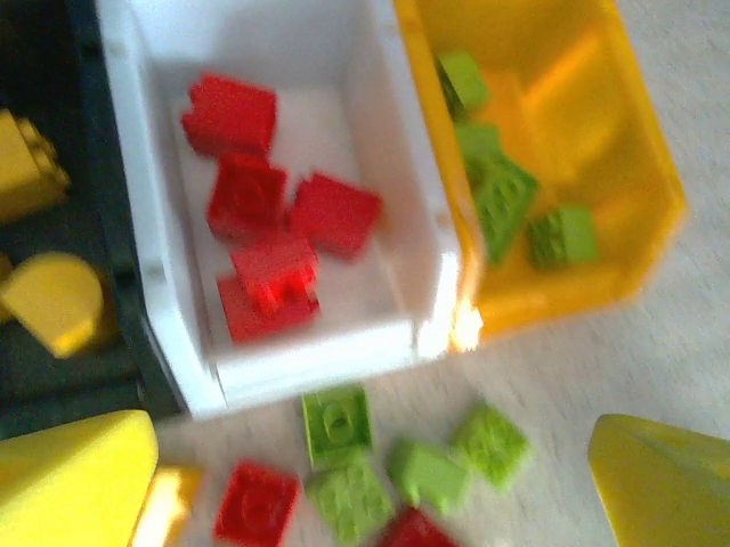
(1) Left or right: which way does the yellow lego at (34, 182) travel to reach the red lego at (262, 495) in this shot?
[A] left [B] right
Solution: B
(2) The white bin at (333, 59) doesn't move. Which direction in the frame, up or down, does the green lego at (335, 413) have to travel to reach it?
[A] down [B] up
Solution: B
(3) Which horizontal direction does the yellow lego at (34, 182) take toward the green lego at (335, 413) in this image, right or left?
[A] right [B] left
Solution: A
